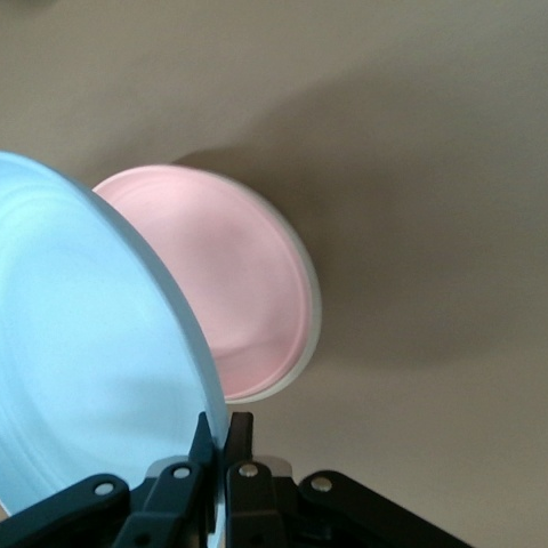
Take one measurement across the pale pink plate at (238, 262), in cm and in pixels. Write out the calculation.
True size ≈ 17.5 cm
Edge pixels: (166, 166), (297, 374)
Size in pixels = √((297 - 166)² + (374 - 166)²) = 246 px
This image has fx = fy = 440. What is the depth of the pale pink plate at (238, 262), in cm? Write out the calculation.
Depth = focal length × true size / size in pixels = 440 × 17.5 / 246 = 31.3 cm
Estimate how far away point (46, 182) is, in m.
0.182
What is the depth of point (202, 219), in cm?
30.9
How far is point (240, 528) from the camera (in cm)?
8.8
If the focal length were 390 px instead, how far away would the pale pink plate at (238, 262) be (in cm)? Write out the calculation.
Depth = focal length × true size / size in pixels = 390 × 17.5 / 246 = 27.7 cm
